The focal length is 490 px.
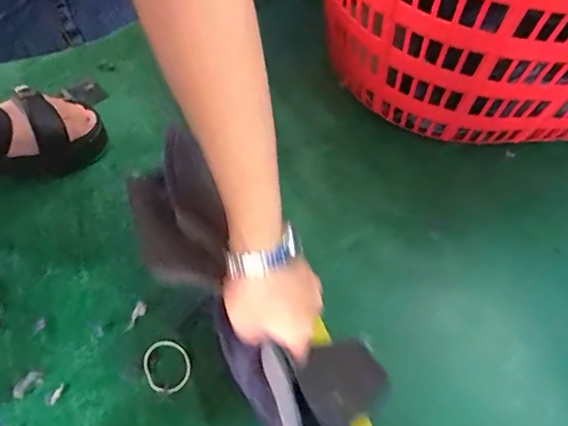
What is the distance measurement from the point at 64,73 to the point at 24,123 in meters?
0.17

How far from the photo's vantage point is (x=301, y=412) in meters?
0.36

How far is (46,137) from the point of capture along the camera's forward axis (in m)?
0.53

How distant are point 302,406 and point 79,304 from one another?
0.25 m

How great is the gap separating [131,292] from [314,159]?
0.27 metres

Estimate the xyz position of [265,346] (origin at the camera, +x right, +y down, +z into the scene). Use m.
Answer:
(-0.014, 0.101, 0.365)

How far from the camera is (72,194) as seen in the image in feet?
1.81

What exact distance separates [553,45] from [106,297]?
1.578 feet

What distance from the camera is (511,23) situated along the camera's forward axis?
422 mm

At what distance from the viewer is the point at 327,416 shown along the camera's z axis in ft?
1.24

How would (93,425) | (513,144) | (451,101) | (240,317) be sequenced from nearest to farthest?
(240,317) < (93,425) < (451,101) < (513,144)

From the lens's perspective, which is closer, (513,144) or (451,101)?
(451,101)

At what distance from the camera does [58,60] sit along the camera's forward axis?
652mm

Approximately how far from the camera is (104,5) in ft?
1.24

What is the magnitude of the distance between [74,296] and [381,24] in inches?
16.36

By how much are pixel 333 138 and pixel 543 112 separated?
0.24 metres

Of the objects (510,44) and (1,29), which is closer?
(1,29)

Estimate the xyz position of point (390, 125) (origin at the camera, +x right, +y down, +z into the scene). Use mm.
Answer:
(135, -111, 616)

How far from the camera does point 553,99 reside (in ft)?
1.65

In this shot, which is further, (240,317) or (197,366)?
(197,366)

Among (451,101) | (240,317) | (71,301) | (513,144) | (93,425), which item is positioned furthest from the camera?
(513,144)

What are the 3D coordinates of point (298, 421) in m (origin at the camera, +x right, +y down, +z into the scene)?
(0.011, 0.151, 0.352)

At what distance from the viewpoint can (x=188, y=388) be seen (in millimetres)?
437
